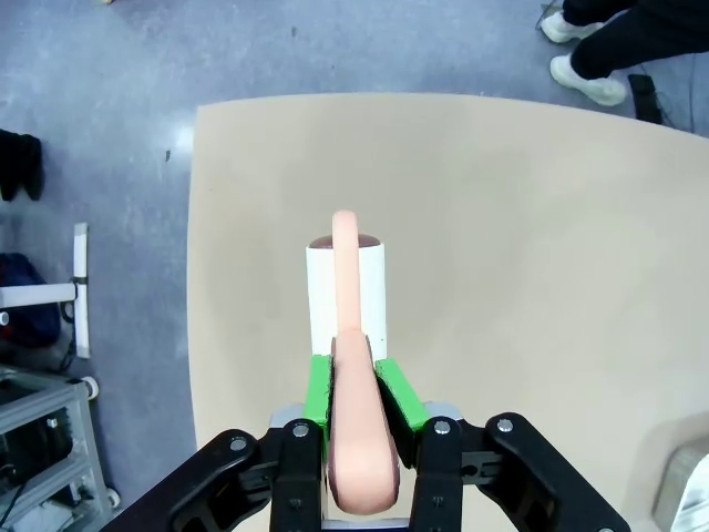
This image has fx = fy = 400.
**What's the distance to the bare tabletop at pixel 532,254 from the camera position? [m]**
0.336 meters

**Which sits further from the lens, point 250,382 or point 100,302?**
point 100,302

**What is the distance between the bare tabletop at pixel 532,254 and point 111,190, measured point to point? [m]**
1.384 meters

**Farther one, point 264,227 or point 111,190?**
point 111,190

**How far is it from point 100,302 over to point 513,211? [m]**
1.371 meters

**Could you estimate how far point 588,231 is from the camera? [m]**
0.334 meters

**How far is point 293,176 from me, looking through this camera? [m]**
0.346 meters

